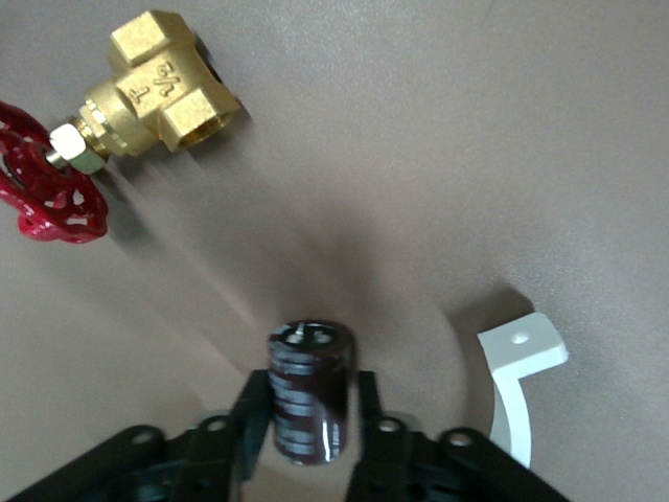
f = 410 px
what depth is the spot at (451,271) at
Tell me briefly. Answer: In camera coordinates, the spot at (451,271) has a depth of 151 mm.
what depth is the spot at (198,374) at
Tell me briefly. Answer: In camera coordinates, the spot at (198,374) has a depth of 174 mm.
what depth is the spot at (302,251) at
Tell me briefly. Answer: In camera coordinates, the spot at (302,251) has a depth of 154 mm.
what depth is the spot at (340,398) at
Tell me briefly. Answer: In camera coordinates, the spot at (340,398) has a depth of 142 mm.
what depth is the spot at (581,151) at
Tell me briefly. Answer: In camera coordinates, the spot at (581,151) has a depth of 135 mm.
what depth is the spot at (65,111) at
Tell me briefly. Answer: In camera coordinates, the spot at (65,111) has a depth of 145 mm.
